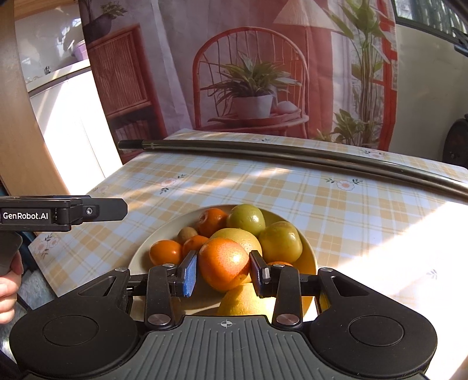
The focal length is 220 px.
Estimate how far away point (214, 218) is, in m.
0.253
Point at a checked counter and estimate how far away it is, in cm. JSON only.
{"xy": [351, 210], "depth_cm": 27.5}
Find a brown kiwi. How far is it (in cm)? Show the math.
Position in the image: (187, 233)
Edge pixels: (178, 238), (194, 229)
Size in pixels = √((194 - 178)² + (238 - 229)²) = 18 px
Real size ≈ 2.2 cm
Depth = focal length · real size / size in pixels = 220 · 2.2 / 18 = 26.9 cm
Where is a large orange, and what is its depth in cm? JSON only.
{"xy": [223, 264], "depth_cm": 12.3}
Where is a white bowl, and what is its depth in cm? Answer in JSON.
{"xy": [137, 263], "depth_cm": 22.9}
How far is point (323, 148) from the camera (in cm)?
43.7
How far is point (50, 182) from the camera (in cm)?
89.6
